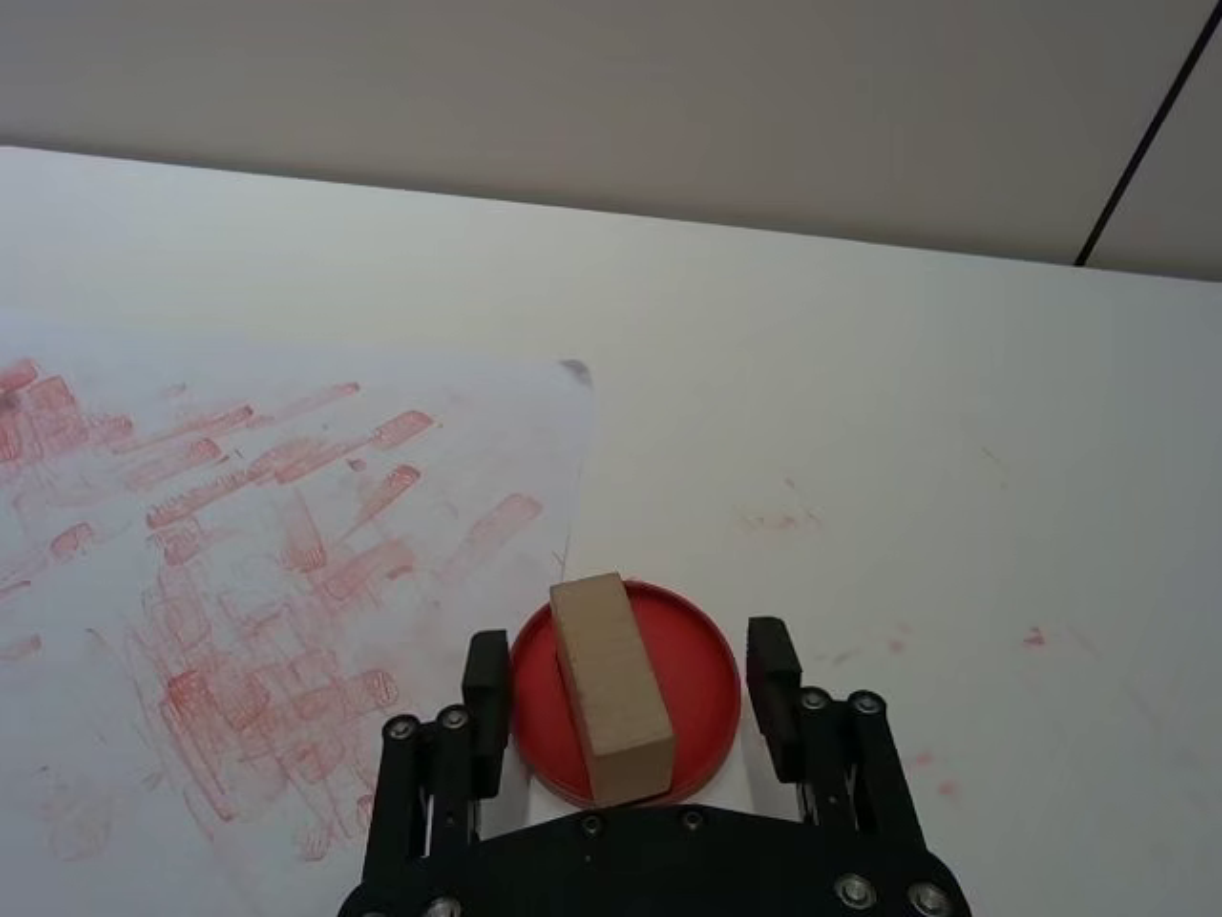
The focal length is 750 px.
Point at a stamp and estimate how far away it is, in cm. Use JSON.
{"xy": [611, 684], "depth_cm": 16.6}
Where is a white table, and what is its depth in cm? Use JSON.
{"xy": [917, 344], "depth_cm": 32.4}
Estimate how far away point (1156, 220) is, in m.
0.38
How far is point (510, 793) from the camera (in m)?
0.18
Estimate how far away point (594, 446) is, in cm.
27.1
